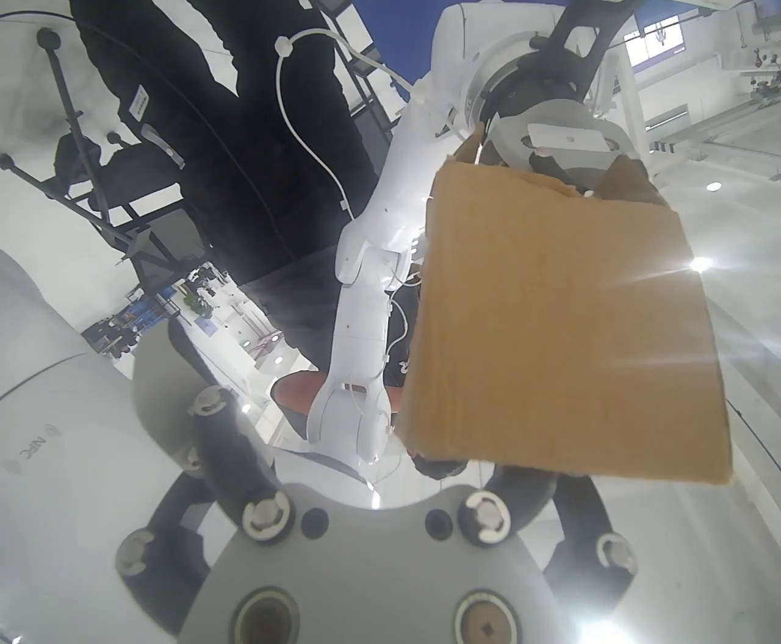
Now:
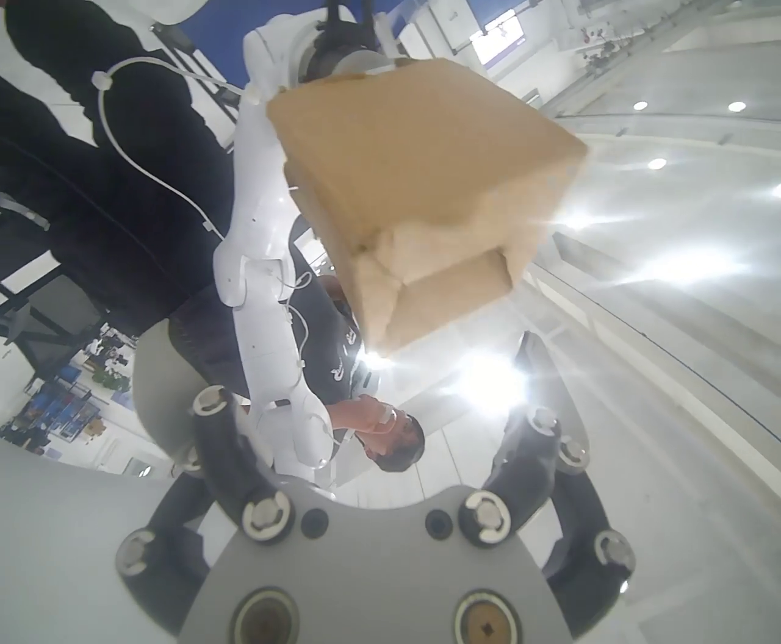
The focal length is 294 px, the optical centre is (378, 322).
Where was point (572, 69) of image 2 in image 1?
[733, 92]
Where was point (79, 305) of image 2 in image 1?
[189, 238]
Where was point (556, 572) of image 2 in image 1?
on the gripper
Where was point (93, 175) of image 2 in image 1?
[232, 125]
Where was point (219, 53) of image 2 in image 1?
[382, 18]
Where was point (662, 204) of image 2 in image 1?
out of view
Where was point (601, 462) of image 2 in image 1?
[643, 533]
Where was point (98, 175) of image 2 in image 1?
[237, 126]
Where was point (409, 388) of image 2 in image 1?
hidden
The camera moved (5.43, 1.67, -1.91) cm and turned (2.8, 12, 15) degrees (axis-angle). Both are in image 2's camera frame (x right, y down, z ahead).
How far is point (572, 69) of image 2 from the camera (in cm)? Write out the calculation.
Match in image 1: (733, 92)
Lens distortion: too large to triangulate
Estimated depth ≈ 529.0 cm
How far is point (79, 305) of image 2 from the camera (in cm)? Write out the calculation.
Match in image 1: (189, 238)
Lens distortion: too large to triangulate
Estimated depth ≈ 133.5 cm
